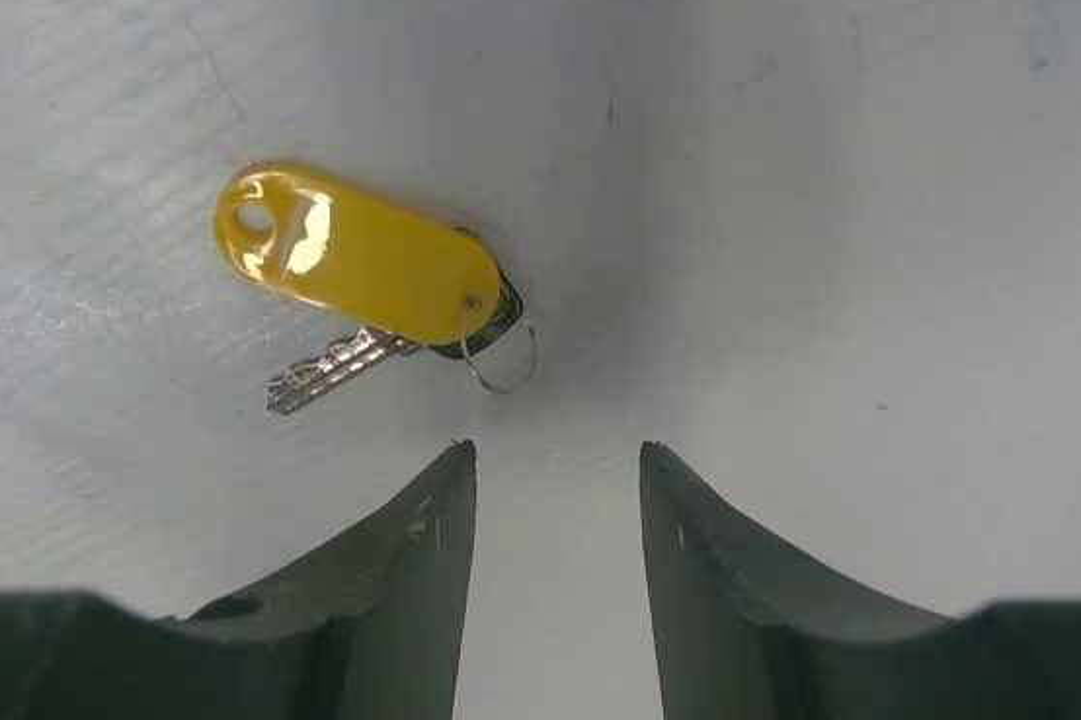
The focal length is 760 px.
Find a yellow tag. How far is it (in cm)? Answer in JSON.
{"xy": [311, 237], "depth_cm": 12.4}
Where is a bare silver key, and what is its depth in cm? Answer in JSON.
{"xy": [307, 381], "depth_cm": 14.5}
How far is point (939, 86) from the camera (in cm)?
13.6
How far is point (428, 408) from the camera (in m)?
0.154
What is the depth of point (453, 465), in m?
0.132
